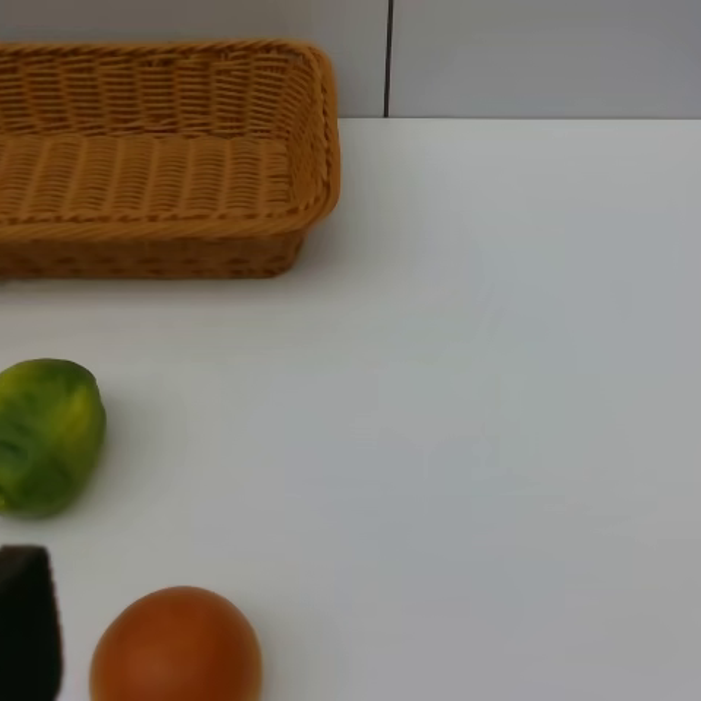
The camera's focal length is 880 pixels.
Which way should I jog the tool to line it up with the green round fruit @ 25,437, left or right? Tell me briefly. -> To reach the green round fruit @ 25,437, the hand has to go left.
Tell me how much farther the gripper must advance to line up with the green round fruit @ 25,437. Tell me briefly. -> To be level with the green round fruit @ 25,437, the gripper must still advance 25.4 cm.
